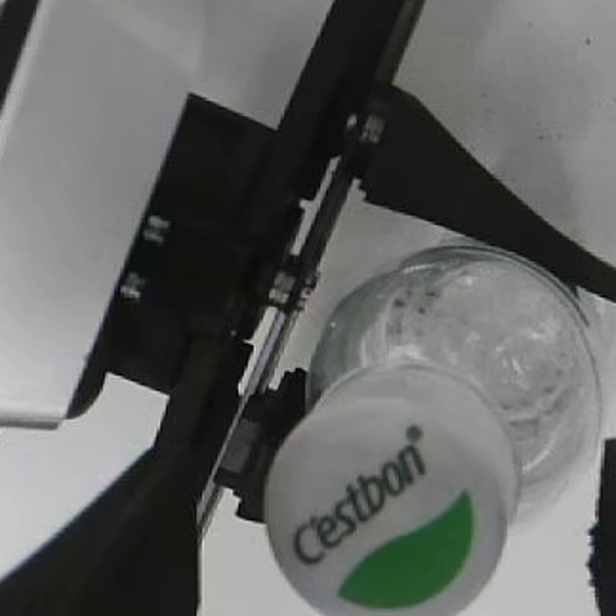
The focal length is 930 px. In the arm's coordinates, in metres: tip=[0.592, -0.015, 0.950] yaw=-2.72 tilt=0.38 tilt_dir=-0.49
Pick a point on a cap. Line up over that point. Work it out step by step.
Cap: at (391, 517)
Going straight down, the gripper lands at: (400, 514)
Gap right in the image ≈ 0.002 m
Gap up in the image ≈ 0.005 m
Image right, in the arm's axes = (cos(yaw), sin(yaw)) = (cos(-2.72), sin(-2.72)) = (-0.912, -0.409)
Image up, in the arm's axes = (-sin(yaw), cos(yaw)) = (0.409, -0.912)
Move = gap right · image right + gap up · image up = 0.002 · (-0.912, -0.409) + 0.005 · (0.409, -0.912) = (0.000, -0.005) m
Goal = tip + move = (0.592, -0.015) + (0.000, -0.005) = (0.592, -0.020) m
Length of the move = √(0.000² + (-0.005)²) = 0.005 m
Already lined up (within 0.02 m)? 0.005 < 0.02, so yes
